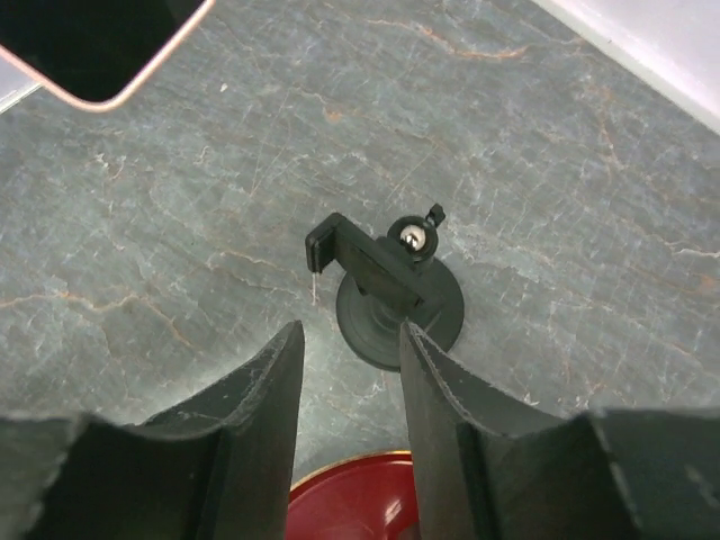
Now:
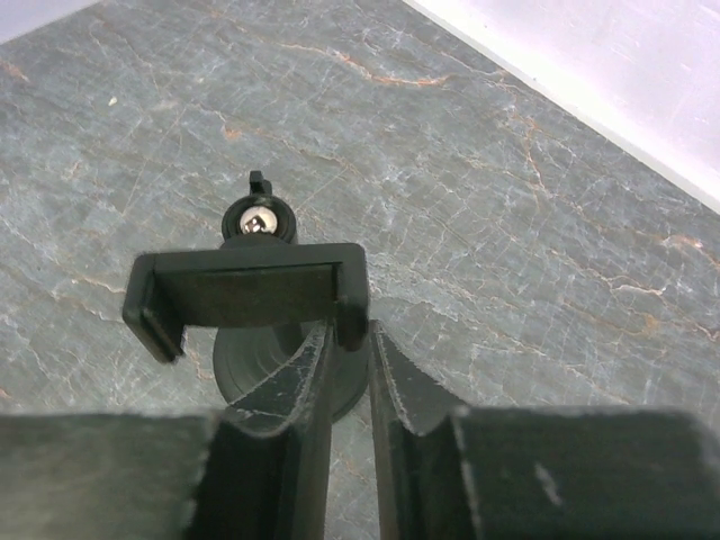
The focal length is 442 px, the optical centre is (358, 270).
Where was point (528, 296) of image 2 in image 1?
[598, 260]
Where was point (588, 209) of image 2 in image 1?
[657, 179]
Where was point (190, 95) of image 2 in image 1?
[291, 78]
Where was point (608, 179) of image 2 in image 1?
[677, 148]
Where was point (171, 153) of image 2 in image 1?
[282, 136]
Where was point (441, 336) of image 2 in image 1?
[525, 296]
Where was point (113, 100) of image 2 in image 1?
[223, 86]
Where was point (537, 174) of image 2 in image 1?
[610, 146]
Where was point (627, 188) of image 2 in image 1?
[694, 157]
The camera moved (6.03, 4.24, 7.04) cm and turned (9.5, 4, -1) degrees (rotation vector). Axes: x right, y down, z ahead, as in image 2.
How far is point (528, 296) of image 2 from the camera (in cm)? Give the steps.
In image 1: (598, 260)
Lens distortion: small
Without the rotation = (598, 260) rotated by (-9.5, -4, 1) degrees = (561, 337)
Parallax in y = 337 − 296 = 41 px
Pixels from centre = 337 − 270 = 67 px
Depth = (focal length × move down − pixels from centre × move ahead) ÷ parallax = (442 × 4.24 − 67 × 7.04) ÷ 41 = (1874.08 − 471.68) ÷ 41 = 1402.4 ÷ 41 = 34.2 cm
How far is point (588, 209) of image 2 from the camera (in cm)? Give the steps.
In image 1: (657, 179)
Lens distortion: small
Without the rotation = (657, 179) rotated by (-9.5, -4, 1) degrees = (610, 260)
Parallax in y = 260 − 209 = 51 px
Pixels from centre = 260 − 270 = -10 px
Depth = (focal length × move down − pixels from centre × move ahead) ÷ parallax = (442 × 4.24 − (-10) × 7.04) ÷ 51 = (1874.08 − (-70.4)) ÷ 51 = 1944.48 ÷ 51 = 38.1 cm
